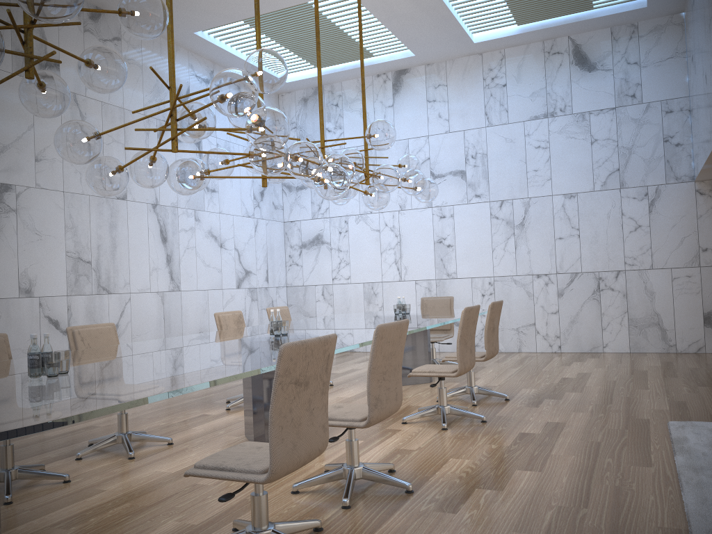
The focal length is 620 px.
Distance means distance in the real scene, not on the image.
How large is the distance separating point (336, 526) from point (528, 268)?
7.55 meters

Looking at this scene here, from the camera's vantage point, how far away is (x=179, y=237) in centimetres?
920

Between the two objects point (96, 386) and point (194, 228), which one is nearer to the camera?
point (96, 386)

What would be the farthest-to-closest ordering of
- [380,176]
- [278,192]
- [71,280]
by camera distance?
[278,192], [71,280], [380,176]

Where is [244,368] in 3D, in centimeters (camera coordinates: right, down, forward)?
(-54, 50, 301)

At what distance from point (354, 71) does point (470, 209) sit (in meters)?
3.21

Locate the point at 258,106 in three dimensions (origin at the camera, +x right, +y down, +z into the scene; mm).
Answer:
(-679, -1113, 4283)

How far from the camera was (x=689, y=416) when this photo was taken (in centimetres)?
511

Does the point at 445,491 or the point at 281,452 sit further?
the point at 445,491

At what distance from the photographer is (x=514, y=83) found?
10099 millimetres

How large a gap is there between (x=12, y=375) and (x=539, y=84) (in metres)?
8.95

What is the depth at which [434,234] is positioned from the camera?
10650 mm

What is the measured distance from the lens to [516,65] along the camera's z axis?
1008cm

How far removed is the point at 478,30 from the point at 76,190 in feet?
20.9

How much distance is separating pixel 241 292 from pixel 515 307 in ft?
15.1

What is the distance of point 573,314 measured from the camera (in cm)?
968

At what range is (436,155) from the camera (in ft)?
34.9

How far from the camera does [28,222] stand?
695cm

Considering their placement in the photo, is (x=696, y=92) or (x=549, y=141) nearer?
(x=696, y=92)

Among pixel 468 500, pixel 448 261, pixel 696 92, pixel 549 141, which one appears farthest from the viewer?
pixel 448 261

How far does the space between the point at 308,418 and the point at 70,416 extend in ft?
3.43

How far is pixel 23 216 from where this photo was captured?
22.7 feet

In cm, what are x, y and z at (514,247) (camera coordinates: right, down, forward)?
(260, -32, 1007)
